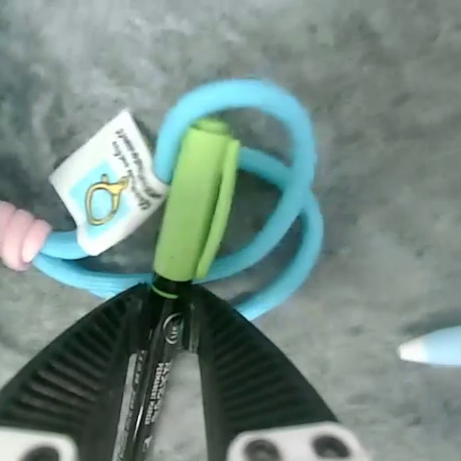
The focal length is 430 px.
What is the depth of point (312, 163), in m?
0.110
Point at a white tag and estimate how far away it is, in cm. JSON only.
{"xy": [109, 183], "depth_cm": 11.8}
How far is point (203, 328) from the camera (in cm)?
11.0
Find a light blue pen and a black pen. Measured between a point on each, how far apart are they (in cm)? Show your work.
Light blue pen: at (449, 347), depth: about 12.5 cm
Black pen: at (190, 206), depth: about 11.0 cm
Offset in the image plane: about 8.4 cm
Depth offset = 12.5 - 11.0 = 1.5 cm
Distance = sqrt(offset in the image plane^2 + depth offset^2) = sqrt(8.4^2 + 1.5^2) = 8.5 cm
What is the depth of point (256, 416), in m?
0.085
